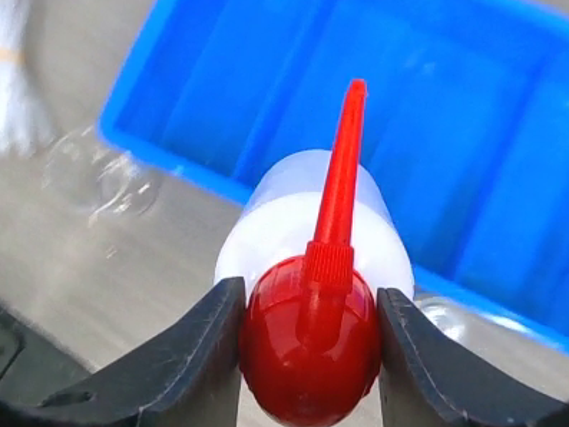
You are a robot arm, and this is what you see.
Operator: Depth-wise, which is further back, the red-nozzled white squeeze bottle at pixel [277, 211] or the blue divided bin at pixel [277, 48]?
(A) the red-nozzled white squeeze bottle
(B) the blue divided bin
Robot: B
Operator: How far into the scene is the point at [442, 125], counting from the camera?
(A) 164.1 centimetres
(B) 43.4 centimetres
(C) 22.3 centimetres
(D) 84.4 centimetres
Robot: B
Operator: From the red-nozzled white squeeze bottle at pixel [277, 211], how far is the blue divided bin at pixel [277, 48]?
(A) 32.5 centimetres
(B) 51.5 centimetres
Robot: A
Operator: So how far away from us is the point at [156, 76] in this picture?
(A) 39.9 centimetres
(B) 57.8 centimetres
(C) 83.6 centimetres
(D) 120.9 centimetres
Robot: A
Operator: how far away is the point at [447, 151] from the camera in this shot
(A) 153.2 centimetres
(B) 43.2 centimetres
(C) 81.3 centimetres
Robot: B
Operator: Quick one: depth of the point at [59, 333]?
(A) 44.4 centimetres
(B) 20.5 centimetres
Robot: A
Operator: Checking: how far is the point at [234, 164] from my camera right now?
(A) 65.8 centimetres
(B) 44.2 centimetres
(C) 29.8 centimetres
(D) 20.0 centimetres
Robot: B
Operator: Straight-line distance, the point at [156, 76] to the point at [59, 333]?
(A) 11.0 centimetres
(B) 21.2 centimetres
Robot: B
